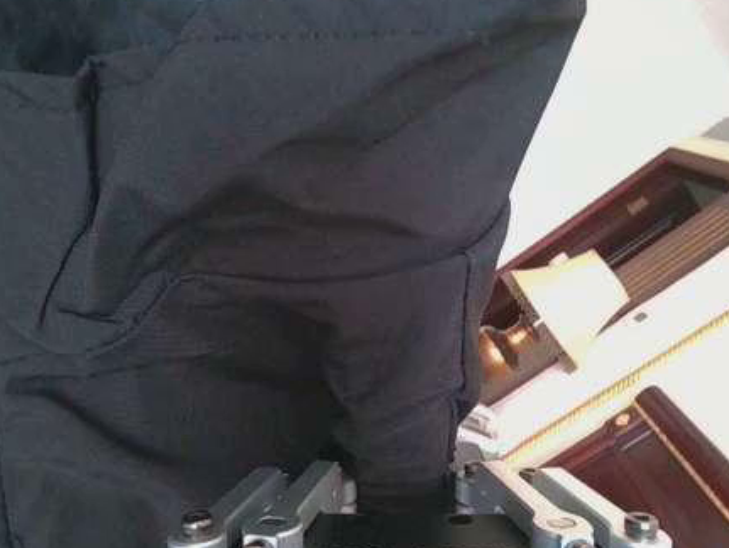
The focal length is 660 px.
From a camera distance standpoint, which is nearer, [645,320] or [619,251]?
[645,320]

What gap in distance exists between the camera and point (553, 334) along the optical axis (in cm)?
228.1

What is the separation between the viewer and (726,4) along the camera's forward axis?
3022 millimetres

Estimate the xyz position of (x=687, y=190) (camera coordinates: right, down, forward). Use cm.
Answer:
(168.9, -43.7, 347.1)

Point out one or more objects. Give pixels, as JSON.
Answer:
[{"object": "clothes", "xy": [83, 232]}]

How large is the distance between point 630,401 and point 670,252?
838 mm

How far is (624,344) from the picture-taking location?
2.40 metres

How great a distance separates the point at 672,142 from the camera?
3.58 meters

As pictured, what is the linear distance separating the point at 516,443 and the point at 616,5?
2330 mm

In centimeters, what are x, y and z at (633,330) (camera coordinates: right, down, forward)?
(99.5, 21.1, 244.0)

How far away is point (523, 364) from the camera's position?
2539mm

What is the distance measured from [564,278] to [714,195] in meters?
1.34

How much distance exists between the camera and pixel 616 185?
3.62m

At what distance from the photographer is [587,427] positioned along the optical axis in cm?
214.9

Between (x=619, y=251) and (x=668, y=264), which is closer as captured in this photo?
(x=668, y=264)

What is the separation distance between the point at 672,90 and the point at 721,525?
265.2 cm

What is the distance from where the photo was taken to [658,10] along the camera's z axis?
11.103 ft
